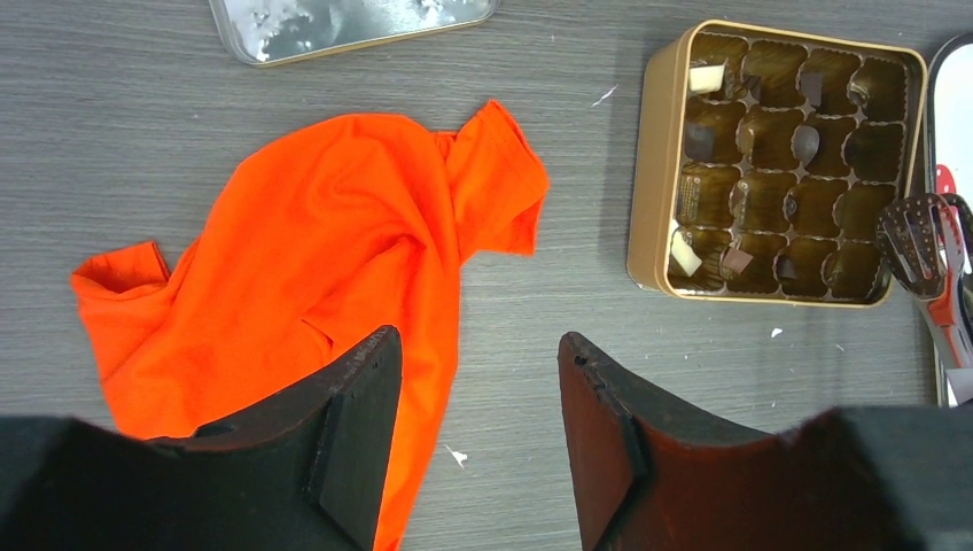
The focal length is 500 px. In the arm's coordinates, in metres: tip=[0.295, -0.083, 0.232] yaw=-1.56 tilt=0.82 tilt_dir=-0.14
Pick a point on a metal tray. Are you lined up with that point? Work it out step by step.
Metal tray: pixel (274, 31)
Spot straight below the gripper: (437, 289)
Gap right in the picture ~ -0.105 m
Gap up in the picture ~ 0.169 m
Picture right, in the arm's axes = (cos(yaw), sin(yaw)) = (cos(-1.56), sin(-1.56)) = (0.011, -1.000)
Picture up, in the arm's axes = (-sin(yaw), cos(yaw)) = (1.000, 0.011)
Move = gap right * picture right + gap up * picture up = -0.105 * (0.011, -1.000) + 0.169 * (1.000, 0.011) = (0.168, 0.107) m
New position = tip + move = (0.295, -0.083) + (0.168, 0.107) = (0.463, 0.024) m
Length of the move = sqrt(0.168**2 + 0.107**2) = 0.199 m
Lined up (within 0.02 m)? 0.199 >= 0.02, so no
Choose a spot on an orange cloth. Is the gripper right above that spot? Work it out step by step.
Orange cloth: pixel (363, 206)
Spot straight below the gripper: (437, 289)
Gap right in the picture ~ -0.047 m
Gap up in the picture ~ 0.055 m
Picture right, in the arm's axes = (cos(yaw), sin(yaw)) = (cos(-1.56), sin(-1.56)) = (0.011, -1.000)
Picture up, in the arm's axes = (-sin(yaw), cos(yaw)) = (1.000, 0.011)
Move = gap right * picture right + gap up * picture up = -0.047 * (0.011, -1.000) + 0.055 * (1.000, 0.011) = (0.054, 0.048) m
New position = tip + move = (0.295, -0.083) + (0.054, 0.048) = (0.349, -0.035) m
Length of the move = sqrt(0.054**2 + 0.048**2) = 0.072 m
Lined up (within 0.02 m)? 0.072 >= 0.02, so no
